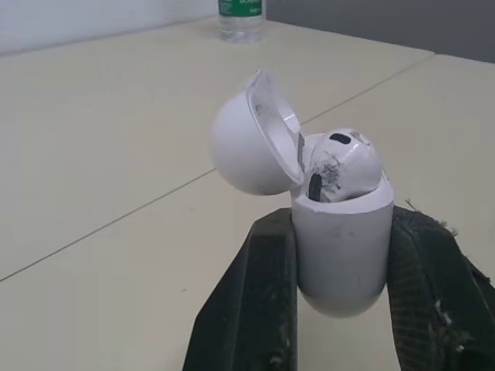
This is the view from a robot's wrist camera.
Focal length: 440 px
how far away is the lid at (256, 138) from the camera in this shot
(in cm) 7.3 cm.
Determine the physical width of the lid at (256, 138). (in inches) 0.7 in.
